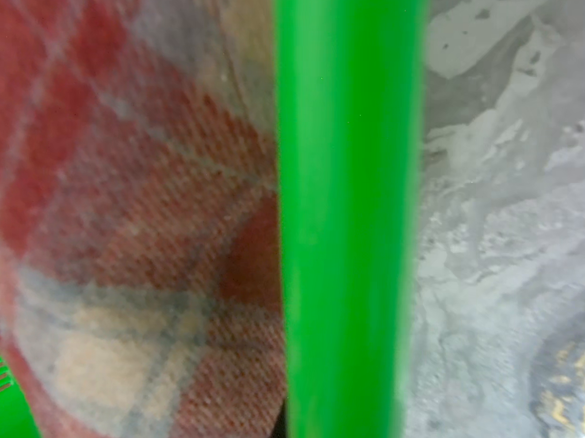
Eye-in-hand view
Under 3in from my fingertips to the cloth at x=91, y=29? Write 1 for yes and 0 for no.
0
